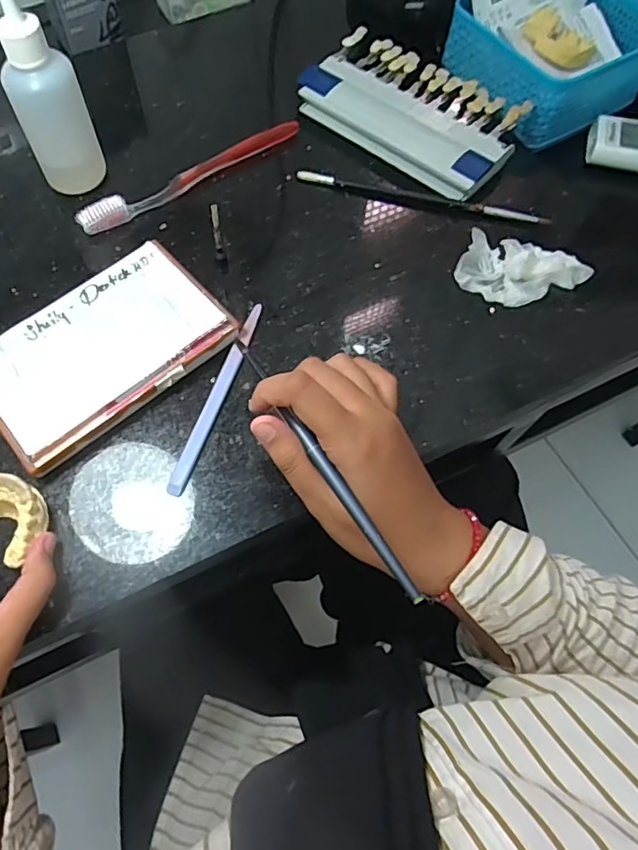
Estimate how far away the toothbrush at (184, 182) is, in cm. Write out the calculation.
Edges: (78, 225), (296, 134)
Real size across the view ≈ 18.2 cm
Apparent size = √((296 - 78)² + (225 - 134)²) = 236 px
Focal length ≈ 550 px
Distance from the camera = focal length × real size / apparent size = 550 × 18.2 / 236 = 42.4 cm
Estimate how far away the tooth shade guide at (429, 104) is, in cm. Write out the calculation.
Edges: (308, 68), (508, 160)
Real size across the view ≈ 17.6 cm
Apparent size = √((508 - 308)² + (160 - 68)²) = 220 px
Distance from the camera = focal length × real size / apparent size = 550 × 17.6 / 220 = 44.0 cm
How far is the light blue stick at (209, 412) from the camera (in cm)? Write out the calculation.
Edges: (260, 304), (172, 496)
Real size across the view ≈ 13.3 cm
Apparent size = √((260 - 172)² + (496 - 304)²) = 211 px
Distance from the camera = focal length × real size / apparent size = 550 × 13.3 / 211 = 34.7 cm
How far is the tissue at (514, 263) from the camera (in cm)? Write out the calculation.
Edges: (462, 254), (580, 285)
Real size across the view ≈ 8.3 cm
Apparent size = √((580 - 462)² + (285 - 254)²) = 122 px
Distance from the camera = focal length × real size / apparent size = 550 × 8.3 / 122 = 37.4 cm
